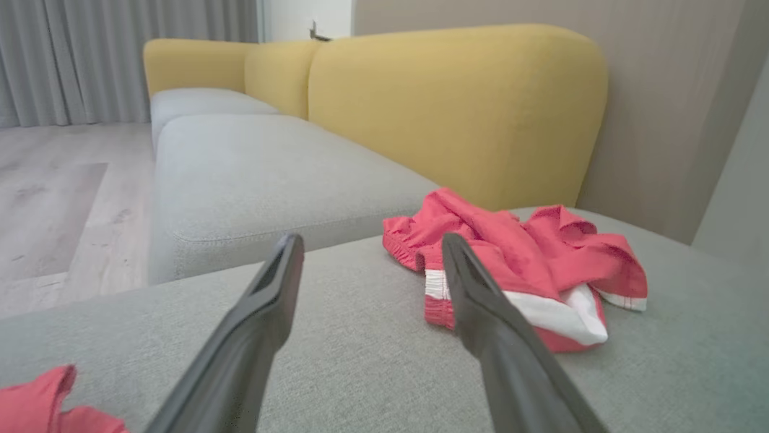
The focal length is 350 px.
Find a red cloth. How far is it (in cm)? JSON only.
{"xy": [557, 263], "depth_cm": 31.3}
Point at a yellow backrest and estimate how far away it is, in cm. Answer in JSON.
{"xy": [474, 102], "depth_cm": 75.1}
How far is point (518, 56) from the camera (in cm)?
67.3
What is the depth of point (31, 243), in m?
1.074
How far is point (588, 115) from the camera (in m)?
0.751
